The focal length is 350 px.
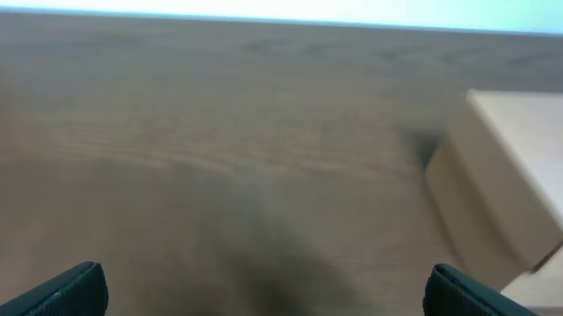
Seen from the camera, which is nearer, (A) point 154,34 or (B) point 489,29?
(A) point 154,34

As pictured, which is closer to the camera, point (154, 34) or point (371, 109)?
point (371, 109)

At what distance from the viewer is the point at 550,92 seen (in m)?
0.48

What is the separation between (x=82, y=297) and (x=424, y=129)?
39.3 cm

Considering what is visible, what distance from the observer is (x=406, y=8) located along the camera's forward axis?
23.07 inches

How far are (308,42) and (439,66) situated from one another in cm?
19.3

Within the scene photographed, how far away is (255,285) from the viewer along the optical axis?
25.8 cm

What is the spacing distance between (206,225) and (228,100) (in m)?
0.18

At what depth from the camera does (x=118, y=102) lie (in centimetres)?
40.0

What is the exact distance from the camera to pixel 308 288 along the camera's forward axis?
0.853 feet

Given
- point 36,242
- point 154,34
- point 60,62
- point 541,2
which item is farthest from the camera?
point 541,2

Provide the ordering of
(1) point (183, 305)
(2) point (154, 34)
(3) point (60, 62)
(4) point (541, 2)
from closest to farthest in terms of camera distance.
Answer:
(1) point (183, 305) < (3) point (60, 62) < (2) point (154, 34) < (4) point (541, 2)

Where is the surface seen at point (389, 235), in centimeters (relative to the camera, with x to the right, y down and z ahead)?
(9.1, 6.6, 29.9)

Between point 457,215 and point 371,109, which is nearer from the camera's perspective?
point 457,215

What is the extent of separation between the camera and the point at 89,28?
52.8 cm

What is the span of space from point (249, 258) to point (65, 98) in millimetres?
304

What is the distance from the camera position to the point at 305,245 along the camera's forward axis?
0.29m

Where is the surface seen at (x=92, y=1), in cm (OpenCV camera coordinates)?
(-31.9, -26.4, 56.8)

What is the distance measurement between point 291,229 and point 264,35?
355 mm

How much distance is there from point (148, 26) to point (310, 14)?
0.27 metres

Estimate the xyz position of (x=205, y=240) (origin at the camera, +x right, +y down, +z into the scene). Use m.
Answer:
(-0.063, 0.067, 0.281)

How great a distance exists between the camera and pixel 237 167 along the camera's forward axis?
0.34 m

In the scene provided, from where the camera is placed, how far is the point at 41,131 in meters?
0.36
